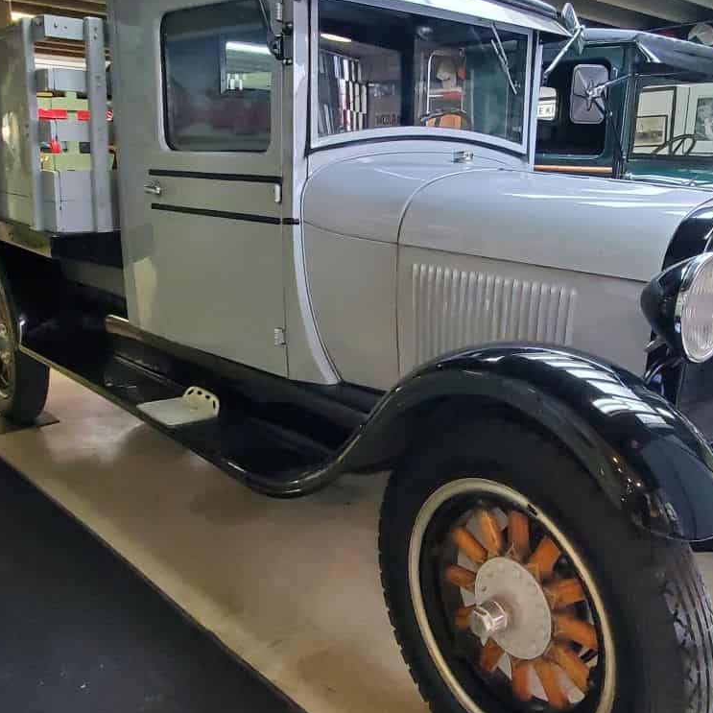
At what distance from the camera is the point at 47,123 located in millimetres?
2867

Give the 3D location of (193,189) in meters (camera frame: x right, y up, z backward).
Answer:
(-0.54, 0.55, -2.61)

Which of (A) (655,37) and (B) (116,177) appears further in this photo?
(A) (655,37)

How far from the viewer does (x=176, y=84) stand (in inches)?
104

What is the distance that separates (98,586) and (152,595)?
0.19 metres

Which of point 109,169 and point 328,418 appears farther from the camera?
point 109,169

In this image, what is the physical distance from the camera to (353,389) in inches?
95.0

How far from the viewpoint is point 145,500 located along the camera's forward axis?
3.21 meters

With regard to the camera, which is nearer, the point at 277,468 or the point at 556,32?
the point at 277,468

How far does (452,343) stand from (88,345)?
6.63 ft

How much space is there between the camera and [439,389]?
5.42 feet

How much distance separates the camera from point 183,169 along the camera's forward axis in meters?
2.63

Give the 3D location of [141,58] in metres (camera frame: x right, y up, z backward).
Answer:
(-0.74, 1.02, -2.71)

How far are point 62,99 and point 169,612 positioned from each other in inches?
72.7

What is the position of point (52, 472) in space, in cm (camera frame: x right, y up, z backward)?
(-133, -51, -347)

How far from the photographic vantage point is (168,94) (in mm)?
2672

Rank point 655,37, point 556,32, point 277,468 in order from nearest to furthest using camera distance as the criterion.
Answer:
point 277,468
point 556,32
point 655,37

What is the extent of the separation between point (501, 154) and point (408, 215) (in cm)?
89

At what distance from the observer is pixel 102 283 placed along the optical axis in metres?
3.46

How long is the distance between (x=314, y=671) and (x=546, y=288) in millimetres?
1211

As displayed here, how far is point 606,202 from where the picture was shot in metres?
1.87

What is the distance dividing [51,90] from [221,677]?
2085 millimetres

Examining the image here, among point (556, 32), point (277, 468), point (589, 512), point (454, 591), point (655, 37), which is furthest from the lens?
point (655, 37)
